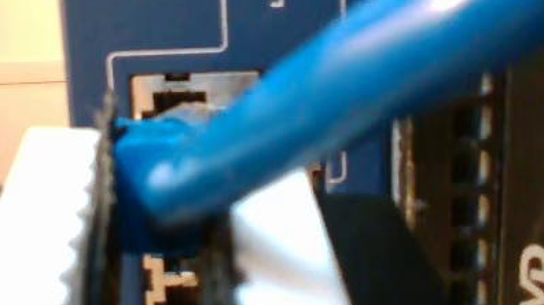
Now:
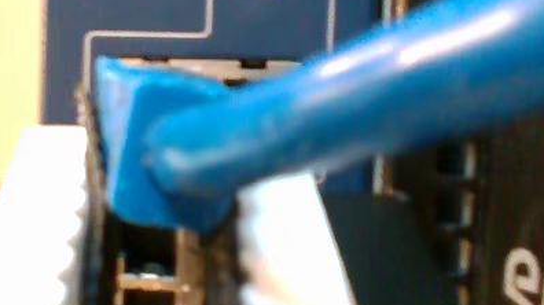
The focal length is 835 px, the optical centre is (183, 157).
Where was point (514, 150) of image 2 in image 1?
[525, 156]
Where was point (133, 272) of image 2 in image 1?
[169, 273]
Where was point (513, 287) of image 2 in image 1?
[527, 279]
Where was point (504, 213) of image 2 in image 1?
[517, 214]
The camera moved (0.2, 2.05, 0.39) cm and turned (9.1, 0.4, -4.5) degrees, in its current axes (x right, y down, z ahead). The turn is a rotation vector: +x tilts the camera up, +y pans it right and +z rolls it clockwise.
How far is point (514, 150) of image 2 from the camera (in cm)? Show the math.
Match in image 1: (525, 156)
Lens distortion: small
Corrected for the turn = (525, 156) rotated by (-9.1, -0.4, 4.5) degrees = (517, 317)
Shift in y = 317 − 150 = 167 px
Pixels from centre = 317 − 157 = 160 px
Depth = (focal length × move down − pixels from centre × move ahead) / shift = (835 × 2.05 − 160 × 0.39) / 167 = (1711.75 − 62.4) / 167 = 1649.35 / 167 = 9.9 cm
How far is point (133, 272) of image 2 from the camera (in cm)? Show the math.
Match in image 1: (169, 273)
Lens distortion: small
Corrected for the turn = (169, 273) rotated by (-9.1, -0.4, 4.5) degrees = (148, 411)
Shift in y = 411 − 272 = 139 px
Pixels from centre = 411 − 157 = 254 px
Depth = (focal length × move down − pixels from centre × move ahead) / shift = (835 × 2.05 − 254 × 0.39) / 139 = (1711.75 − 99.06) / 139 = 1612.69 / 139 = 11.6 cm
